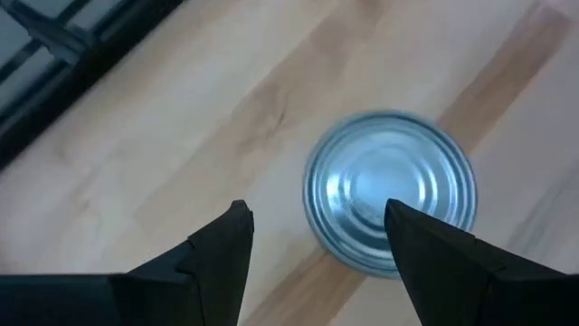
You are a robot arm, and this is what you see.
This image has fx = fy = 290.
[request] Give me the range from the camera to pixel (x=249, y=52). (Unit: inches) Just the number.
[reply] 8.4
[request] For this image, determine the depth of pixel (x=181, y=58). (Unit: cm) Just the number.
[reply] 22.0
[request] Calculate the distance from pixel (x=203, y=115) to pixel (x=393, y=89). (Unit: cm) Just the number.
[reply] 13.1
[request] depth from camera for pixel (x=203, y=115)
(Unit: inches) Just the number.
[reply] 8.1
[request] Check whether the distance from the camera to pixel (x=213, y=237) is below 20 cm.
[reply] yes
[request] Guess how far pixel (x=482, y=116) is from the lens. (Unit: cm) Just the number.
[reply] 18.2
